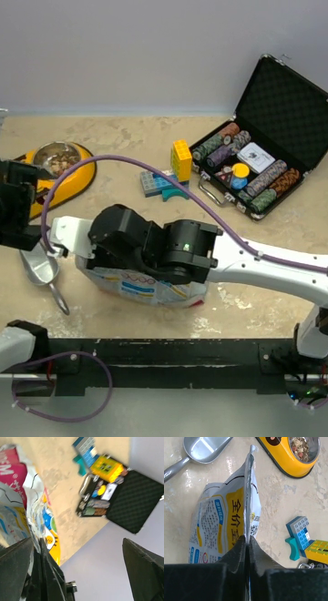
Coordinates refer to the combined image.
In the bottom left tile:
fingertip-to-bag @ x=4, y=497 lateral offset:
12 centimetres left
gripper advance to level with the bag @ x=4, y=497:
11 centimetres
